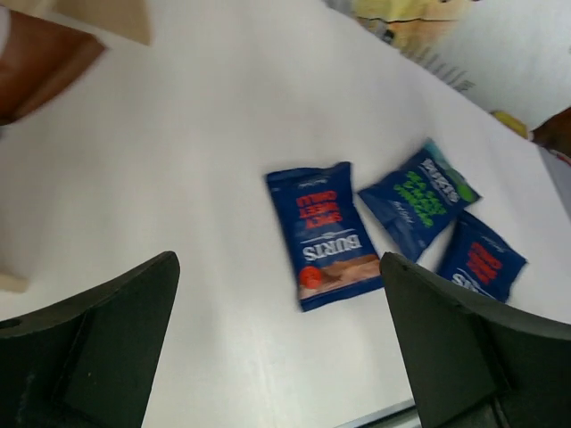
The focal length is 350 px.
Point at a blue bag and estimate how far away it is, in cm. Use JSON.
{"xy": [335, 262], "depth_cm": 47.7}
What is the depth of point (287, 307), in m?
0.463
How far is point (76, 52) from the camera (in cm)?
23.2
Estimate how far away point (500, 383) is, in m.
0.069
